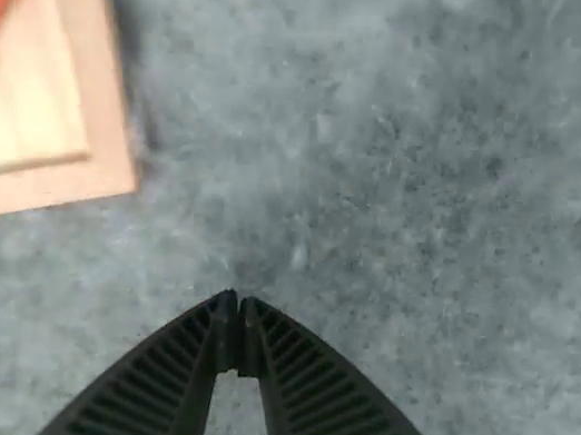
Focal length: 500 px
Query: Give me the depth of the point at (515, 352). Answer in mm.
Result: 149
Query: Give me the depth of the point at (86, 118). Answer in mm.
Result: 119
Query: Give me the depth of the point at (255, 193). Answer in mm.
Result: 135
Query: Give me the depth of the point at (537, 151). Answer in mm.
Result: 142
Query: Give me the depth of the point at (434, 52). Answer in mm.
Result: 135
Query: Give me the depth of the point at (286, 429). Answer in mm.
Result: 83
